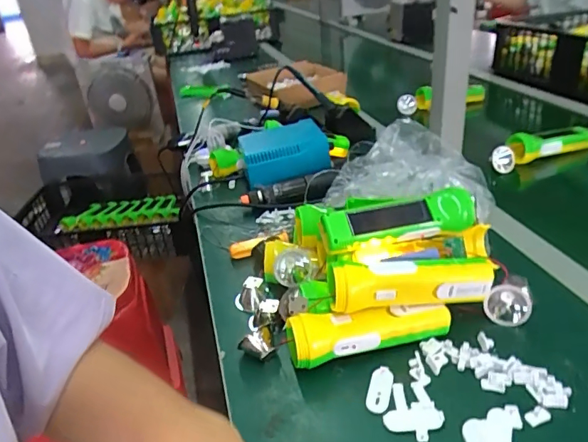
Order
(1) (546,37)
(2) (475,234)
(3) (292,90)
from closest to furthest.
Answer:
(2) (475,234)
(3) (292,90)
(1) (546,37)

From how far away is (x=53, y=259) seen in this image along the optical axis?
354 mm

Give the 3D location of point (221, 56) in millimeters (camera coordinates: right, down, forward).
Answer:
(-301, -677, 1941)

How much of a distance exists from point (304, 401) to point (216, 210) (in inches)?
15.87

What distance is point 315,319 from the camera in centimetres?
46.9

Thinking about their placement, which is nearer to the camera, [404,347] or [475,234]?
[404,347]

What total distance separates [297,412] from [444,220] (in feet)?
0.823

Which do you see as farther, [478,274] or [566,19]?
[566,19]

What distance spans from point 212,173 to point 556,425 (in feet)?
2.184

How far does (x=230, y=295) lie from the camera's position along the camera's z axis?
633mm

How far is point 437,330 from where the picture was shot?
484 mm

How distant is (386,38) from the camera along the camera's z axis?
2158mm

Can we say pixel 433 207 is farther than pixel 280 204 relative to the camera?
No

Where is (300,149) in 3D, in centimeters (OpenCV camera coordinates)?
(1.0, -11.9, 78.3)

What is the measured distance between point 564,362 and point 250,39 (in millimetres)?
1852

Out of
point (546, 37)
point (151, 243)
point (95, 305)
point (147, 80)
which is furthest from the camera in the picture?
point (147, 80)

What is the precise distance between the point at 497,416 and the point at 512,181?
58.1 centimetres

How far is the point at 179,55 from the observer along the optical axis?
6.865 feet

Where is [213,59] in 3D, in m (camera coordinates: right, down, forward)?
(-0.341, -0.686, 2.003)

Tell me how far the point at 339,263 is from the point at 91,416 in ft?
0.824

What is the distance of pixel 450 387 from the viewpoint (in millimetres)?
438

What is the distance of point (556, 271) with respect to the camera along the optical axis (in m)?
0.583

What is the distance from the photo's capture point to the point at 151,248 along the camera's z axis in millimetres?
1572
